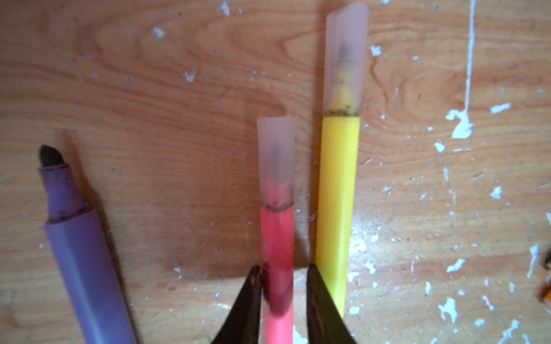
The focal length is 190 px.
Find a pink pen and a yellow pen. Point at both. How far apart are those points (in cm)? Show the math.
Pink pen: pixel (280, 190), depth ~ 8.2 cm
Yellow pen: pixel (347, 20), depth ~ 7.1 cm
Offset in the image plane ~ 6.4 cm
Depth offset = 8.2 - 7.1 = 1.1 cm
Total distance = sqrt(offset in the image plane**2 + depth offset**2) = sqrt(6.4**2 + 1.1**2) = 6.5 cm
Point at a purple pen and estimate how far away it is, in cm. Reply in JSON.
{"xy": [75, 234], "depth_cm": 7.6}
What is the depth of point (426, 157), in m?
0.098
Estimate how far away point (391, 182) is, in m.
0.099
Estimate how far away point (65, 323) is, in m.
0.096
